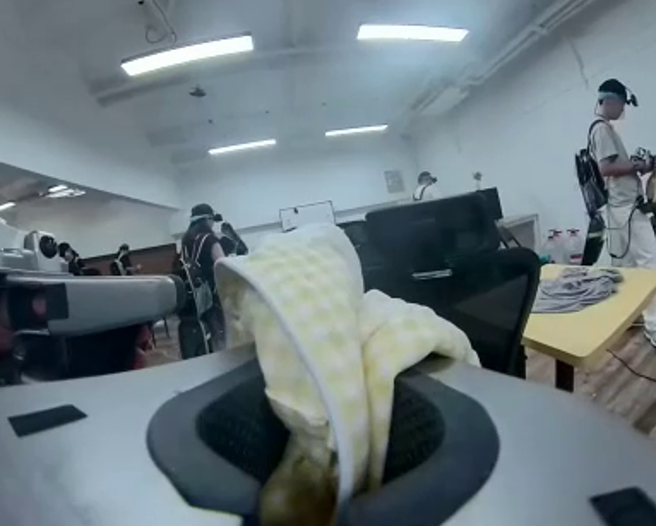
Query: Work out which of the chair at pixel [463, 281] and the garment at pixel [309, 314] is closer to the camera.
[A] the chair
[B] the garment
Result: [B]
